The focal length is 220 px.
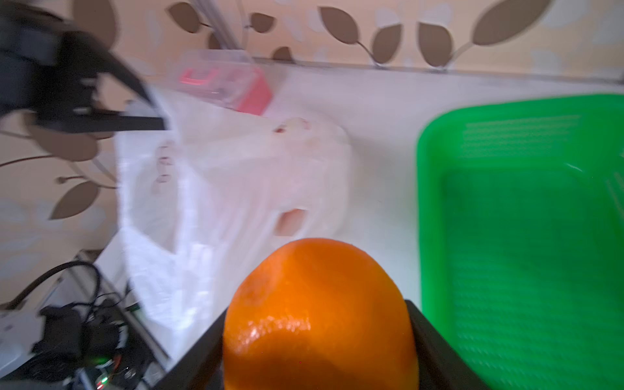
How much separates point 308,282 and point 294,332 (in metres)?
0.014

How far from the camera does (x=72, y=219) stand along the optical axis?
577 millimetres

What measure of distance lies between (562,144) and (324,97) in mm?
436

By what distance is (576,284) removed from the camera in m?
0.266

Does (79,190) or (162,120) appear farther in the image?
(79,190)

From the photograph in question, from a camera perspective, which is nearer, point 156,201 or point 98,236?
point 156,201

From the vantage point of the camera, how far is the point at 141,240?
0.750 feet

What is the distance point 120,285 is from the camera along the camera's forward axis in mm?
486

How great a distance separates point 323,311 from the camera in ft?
0.215

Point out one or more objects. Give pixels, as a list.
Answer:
- green mesh basket (523, 236)
- bag (219, 175)

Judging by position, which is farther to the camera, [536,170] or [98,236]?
[98,236]

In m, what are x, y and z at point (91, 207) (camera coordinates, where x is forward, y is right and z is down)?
(0.602, -0.624, 0.043)

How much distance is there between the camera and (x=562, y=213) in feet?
0.971

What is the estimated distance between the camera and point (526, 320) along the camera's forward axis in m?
0.267

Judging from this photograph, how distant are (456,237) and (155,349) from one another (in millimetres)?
551

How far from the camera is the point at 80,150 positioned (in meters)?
0.553

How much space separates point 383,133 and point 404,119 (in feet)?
0.164

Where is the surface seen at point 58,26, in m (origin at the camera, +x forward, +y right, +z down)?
(0.169, -0.200, -0.118)
